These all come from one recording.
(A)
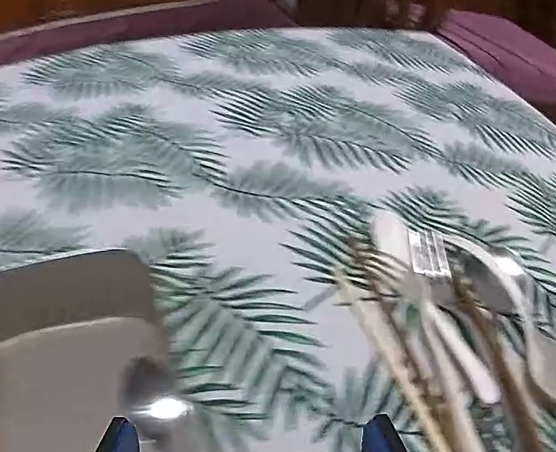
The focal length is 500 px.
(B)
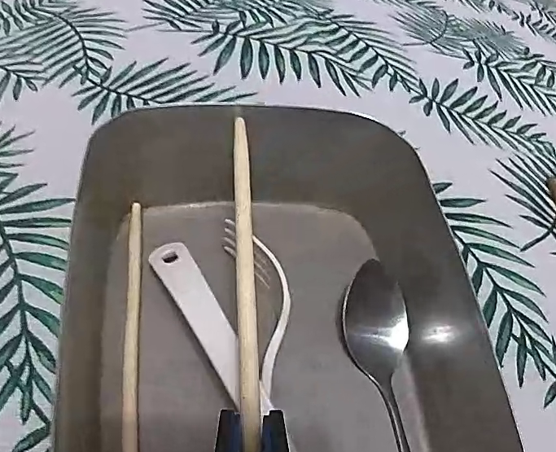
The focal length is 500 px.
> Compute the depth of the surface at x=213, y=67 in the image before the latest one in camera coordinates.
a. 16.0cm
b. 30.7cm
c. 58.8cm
c. 58.8cm
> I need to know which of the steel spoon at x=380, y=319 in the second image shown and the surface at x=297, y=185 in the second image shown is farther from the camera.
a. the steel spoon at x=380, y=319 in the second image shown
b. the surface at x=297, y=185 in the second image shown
b. the surface at x=297, y=185 in the second image shown
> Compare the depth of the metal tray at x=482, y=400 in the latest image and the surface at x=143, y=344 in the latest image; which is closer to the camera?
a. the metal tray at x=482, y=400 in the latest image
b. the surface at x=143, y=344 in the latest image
a. the metal tray at x=482, y=400 in the latest image
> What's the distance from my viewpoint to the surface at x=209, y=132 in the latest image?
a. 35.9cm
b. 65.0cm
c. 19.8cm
c. 19.8cm
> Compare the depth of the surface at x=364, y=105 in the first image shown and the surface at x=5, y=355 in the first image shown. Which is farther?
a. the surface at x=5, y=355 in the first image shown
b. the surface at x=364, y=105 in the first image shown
b. the surface at x=364, y=105 in the first image shown
